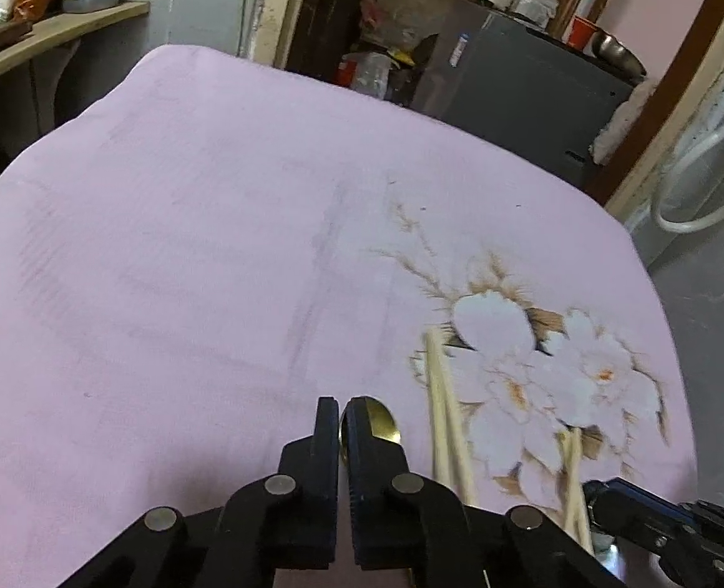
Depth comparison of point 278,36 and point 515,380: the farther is point 278,36.
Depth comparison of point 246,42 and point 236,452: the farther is point 246,42.
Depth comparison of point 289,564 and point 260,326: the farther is point 260,326.
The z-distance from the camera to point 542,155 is 36.2 inches.
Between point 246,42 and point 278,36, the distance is 2.1 inches.
